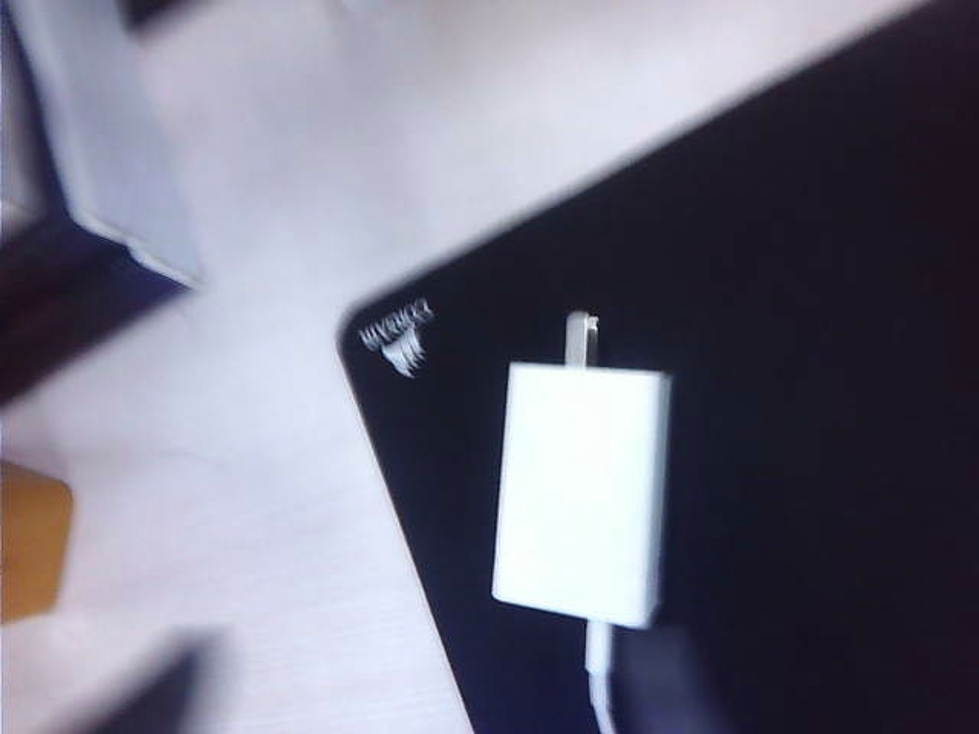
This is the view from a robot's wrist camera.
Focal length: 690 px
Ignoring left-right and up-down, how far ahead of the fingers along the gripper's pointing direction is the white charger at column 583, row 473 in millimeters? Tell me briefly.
Around 91 mm to go.
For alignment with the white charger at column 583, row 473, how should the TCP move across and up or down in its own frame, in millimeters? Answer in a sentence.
Aligning the claw with the white charger at column 583, row 473 in the gripper's own frame takes 31 mm to the right and 48 mm down.
